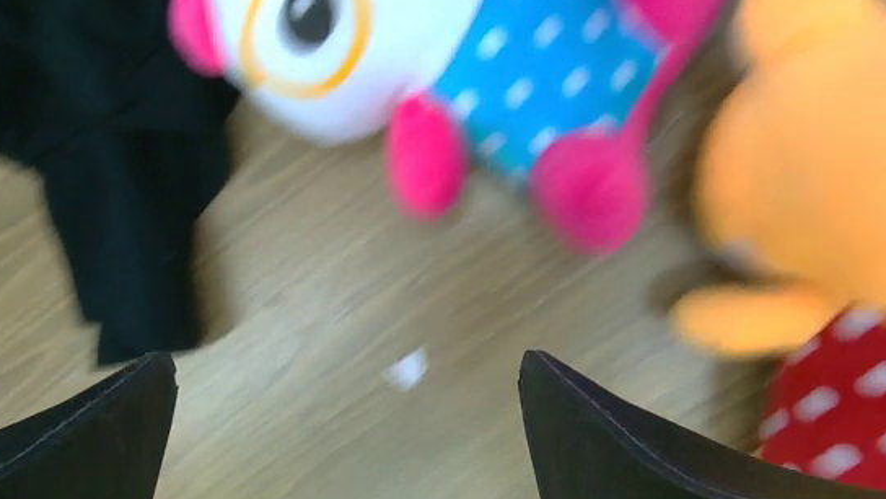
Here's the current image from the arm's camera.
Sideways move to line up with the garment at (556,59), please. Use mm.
69 mm right
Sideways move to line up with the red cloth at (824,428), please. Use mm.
158 mm right
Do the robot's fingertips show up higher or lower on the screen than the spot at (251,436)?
higher
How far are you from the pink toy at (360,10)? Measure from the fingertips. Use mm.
127 mm
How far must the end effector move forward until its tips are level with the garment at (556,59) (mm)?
114 mm
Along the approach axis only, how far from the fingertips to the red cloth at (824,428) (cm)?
1.7 cm
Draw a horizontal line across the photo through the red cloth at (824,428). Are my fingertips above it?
yes
